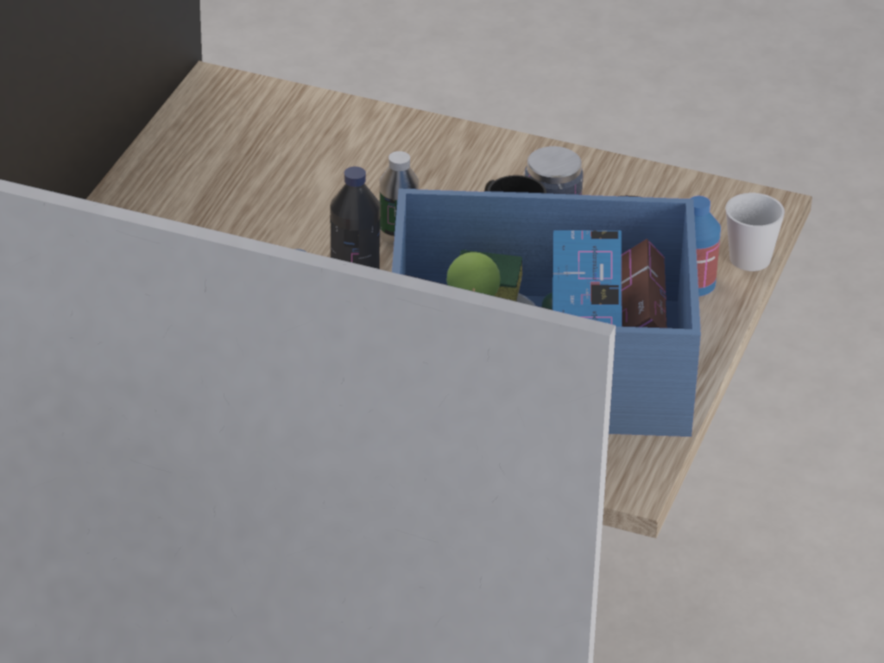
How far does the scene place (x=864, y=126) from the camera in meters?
5.643

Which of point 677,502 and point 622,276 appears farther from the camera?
point 677,502

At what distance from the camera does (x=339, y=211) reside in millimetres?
4013

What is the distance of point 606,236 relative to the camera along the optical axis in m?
3.868

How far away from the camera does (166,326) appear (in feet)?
11.068

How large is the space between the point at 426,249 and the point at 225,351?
725 millimetres

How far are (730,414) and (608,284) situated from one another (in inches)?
45.81

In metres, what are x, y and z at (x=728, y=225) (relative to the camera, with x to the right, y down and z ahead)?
(0.401, -0.148, 4.116)

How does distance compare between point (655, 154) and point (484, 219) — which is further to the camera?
point (655, 154)

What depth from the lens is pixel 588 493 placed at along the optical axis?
3.292 m

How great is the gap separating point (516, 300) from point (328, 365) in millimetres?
708

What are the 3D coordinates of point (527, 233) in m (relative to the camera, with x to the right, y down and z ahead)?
(0.117, -0.134, 4.016)

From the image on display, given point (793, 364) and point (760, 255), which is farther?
point (793, 364)

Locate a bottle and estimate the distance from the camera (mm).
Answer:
(355, 222), 4011 mm

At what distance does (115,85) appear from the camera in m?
4.256

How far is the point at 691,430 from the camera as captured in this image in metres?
3.844

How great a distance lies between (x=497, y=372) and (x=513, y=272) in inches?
29.53

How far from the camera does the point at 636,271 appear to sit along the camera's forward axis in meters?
3.937
